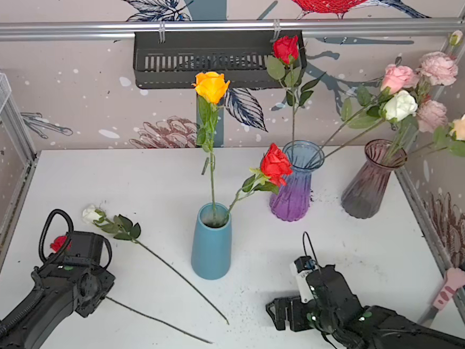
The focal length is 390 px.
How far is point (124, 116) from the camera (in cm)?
119.8
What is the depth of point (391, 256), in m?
1.003
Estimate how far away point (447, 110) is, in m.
0.866
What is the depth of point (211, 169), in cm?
79.7
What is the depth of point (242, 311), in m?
0.900
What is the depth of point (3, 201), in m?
1.159
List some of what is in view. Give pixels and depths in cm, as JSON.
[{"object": "pink rose flower", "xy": [396, 79], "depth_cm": 77.5}, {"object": "pink carnation flower stem", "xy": [431, 115], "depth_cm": 86.3}, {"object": "smoky pink glass vase", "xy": [363, 193], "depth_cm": 101.4}, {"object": "orange rose flower", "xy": [209, 86], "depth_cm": 73.3}, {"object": "cream peach rose stem", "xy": [464, 135], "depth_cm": 68.7}, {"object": "dark red rose flower", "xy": [284, 65], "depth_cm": 86.8}]
